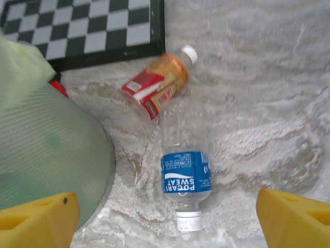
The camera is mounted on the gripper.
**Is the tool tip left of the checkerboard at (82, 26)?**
No

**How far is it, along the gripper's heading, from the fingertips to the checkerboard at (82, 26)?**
34.8 cm

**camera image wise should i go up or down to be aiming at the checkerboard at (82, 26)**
Up

